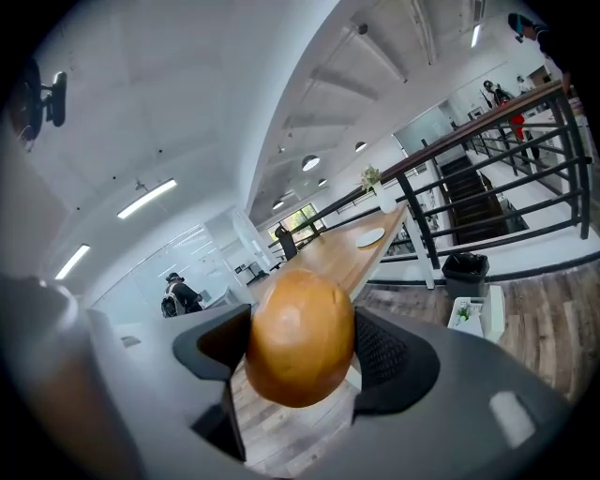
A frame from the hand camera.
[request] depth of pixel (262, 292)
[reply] 0.99 metres
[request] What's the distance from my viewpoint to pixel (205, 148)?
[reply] 2.47 metres
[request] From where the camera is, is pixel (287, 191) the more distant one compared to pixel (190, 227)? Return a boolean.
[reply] true
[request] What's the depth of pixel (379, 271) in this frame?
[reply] 1.45 metres
